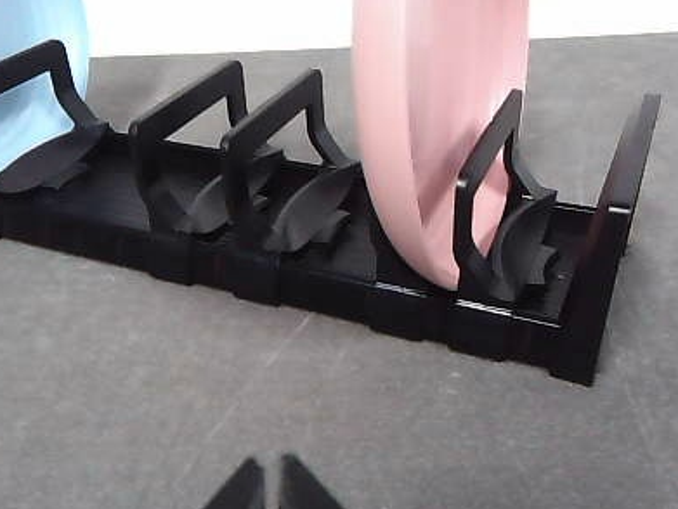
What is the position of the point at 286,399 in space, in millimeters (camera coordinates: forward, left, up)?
(311, 21, -58)

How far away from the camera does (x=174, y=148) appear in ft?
1.579

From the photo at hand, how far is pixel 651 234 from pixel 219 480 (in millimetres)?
269

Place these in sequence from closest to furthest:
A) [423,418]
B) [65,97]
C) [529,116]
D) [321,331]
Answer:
[423,418]
[321,331]
[65,97]
[529,116]

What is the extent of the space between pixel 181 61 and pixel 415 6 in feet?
1.291

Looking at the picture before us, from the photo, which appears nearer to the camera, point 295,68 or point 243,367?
point 243,367

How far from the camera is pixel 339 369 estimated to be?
32.8cm

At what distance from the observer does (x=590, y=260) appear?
299mm

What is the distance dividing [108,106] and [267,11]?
18.1cm

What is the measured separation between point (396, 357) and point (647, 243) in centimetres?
16.2

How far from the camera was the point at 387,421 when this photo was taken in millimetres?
301

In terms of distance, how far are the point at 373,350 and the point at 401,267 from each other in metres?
0.038

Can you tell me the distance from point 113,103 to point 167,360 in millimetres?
328

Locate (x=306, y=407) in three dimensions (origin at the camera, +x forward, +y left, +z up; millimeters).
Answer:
(307, 13, -61)

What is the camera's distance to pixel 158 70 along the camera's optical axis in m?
0.663

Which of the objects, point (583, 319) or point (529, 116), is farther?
point (529, 116)

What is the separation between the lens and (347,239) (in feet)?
1.352

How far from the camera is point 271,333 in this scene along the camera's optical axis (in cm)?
34.9

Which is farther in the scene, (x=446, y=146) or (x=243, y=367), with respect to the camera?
(x=446, y=146)

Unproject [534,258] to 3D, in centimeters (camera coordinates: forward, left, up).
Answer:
(37.5, -9.0, -0.2)

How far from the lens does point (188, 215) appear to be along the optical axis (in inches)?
15.02

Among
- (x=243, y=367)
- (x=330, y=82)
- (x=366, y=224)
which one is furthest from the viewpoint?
(x=330, y=82)

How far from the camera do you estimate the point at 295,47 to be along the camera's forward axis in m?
0.711
